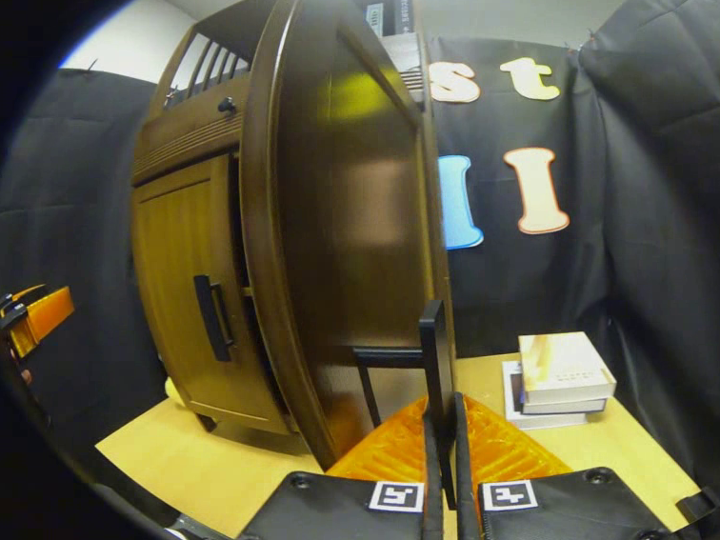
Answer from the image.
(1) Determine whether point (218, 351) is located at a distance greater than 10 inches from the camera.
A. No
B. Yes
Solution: B
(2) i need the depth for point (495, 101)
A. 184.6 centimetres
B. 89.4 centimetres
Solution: B
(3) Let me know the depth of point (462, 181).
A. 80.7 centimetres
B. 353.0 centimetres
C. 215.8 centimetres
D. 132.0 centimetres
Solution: A
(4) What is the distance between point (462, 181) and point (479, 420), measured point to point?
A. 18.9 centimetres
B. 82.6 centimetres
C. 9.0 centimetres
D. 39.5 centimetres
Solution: B
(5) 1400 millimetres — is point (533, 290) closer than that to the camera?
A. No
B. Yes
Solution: B
